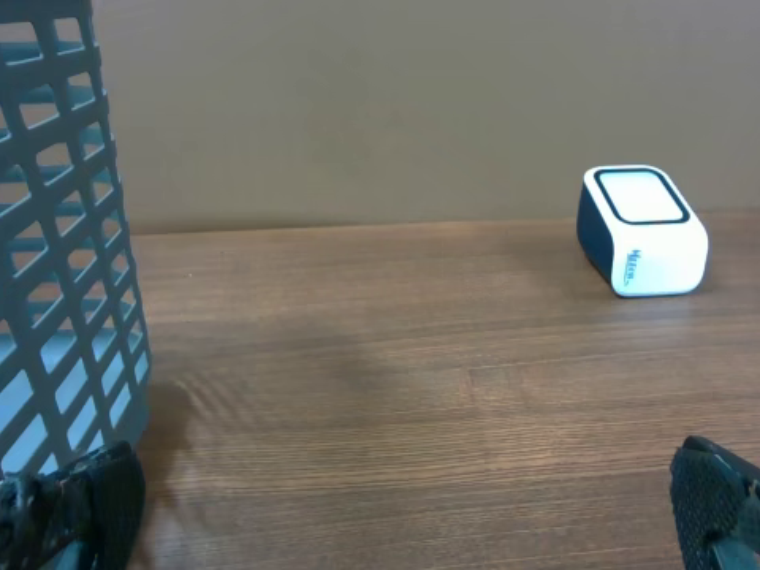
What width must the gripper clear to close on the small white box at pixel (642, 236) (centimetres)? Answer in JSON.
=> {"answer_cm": 12.0}
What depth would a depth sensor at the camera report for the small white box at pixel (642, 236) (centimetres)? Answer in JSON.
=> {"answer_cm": 45.0}
